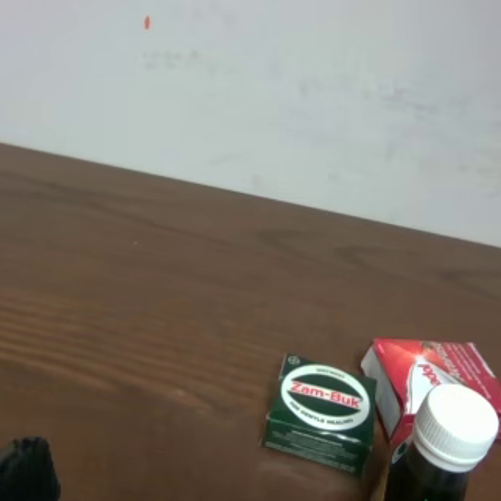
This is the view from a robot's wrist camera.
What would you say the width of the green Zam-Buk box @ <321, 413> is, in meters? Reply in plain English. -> The true width of the green Zam-Buk box @ <321, 413> is 0.060 m.
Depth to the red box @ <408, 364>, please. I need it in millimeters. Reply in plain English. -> Seen from the camera, the red box @ <408, 364> lies at a depth of 335 mm.
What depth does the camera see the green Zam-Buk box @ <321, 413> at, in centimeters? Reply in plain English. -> The green Zam-Buk box @ <321, 413> is at a depth of 29.7 cm.
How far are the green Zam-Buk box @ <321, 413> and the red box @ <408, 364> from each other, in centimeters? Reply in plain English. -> Going straight from the green Zam-Buk box @ <321, 413> to the red box @ <408, 364> covers 7.5 cm.
